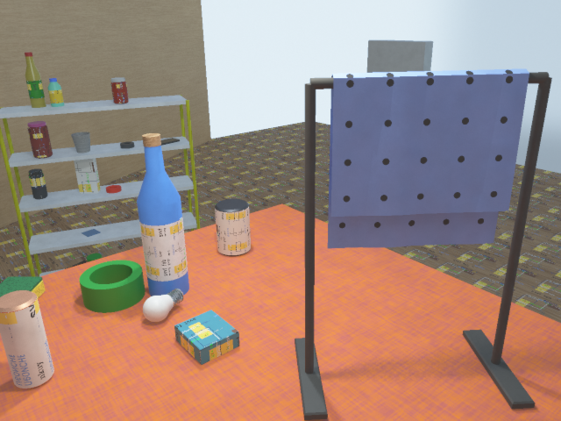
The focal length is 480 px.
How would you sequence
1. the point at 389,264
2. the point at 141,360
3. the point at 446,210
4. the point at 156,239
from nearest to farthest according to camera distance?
the point at 446,210
the point at 141,360
the point at 156,239
the point at 389,264

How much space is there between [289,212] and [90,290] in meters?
0.58

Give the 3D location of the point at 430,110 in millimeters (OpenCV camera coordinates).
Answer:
(171, -115, 552)

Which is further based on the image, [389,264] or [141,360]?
[389,264]

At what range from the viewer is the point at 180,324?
2.535 feet

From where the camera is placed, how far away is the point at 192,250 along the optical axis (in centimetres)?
108.8

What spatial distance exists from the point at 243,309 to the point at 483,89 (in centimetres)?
53.5

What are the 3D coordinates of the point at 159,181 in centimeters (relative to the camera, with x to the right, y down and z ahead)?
(-20.7, -4.9, 83.1)

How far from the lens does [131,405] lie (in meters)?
0.65

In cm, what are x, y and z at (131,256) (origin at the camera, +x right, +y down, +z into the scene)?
(-32.9, 10.1, 106.5)

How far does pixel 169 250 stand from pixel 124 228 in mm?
1689

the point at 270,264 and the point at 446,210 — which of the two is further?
the point at 270,264

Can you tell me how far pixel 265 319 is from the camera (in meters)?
0.83

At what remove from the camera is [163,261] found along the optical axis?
866 millimetres

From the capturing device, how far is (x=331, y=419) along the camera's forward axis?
0.62 metres

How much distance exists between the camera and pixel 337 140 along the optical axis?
55.9cm

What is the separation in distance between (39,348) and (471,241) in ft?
1.99

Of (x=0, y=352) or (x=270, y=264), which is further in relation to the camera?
(x=270, y=264)

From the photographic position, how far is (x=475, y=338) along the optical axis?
0.75 meters

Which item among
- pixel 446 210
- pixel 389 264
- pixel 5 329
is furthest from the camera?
pixel 389 264

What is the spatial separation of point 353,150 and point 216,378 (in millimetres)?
383

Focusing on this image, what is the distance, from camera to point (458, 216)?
0.62 metres

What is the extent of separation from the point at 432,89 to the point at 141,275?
24.05 inches
